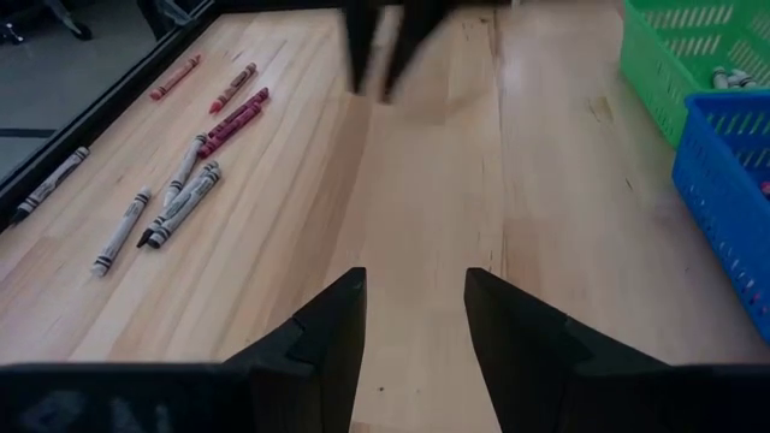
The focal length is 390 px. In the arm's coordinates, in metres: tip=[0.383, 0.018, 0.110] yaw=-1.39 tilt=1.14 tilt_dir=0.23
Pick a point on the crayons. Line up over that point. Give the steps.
Crayons: at (181, 190)
Going straight down, the gripper lands at: (432, 423)
Gap right in the image ≈ -0.188 m
Gap up in the image ≈ 0.175 m
Image right, in the arm's axes = (cos(yaw), sin(yaw)) = (cos(-1.39), sin(-1.39)) = (0.180, -0.984)
Image up, in the arm's axes = (-sin(yaw), cos(yaw)) = (0.984, 0.180)
Move = gap right × image right + gap up × image up = -0.188 × (0.180, -0.984) + 0.175 × (0.984, 0.180) = (0.138, 0.216) m
New position = tip + move = (0.383, 0.018) + (0.138, 0.216) = (0.521, 0.234) m
Distance to move = √(0.138² + 0.216²) = 0.256 m
Lined up before the move (within 0.02 m)? 0.256 ≥ 0.02, so no
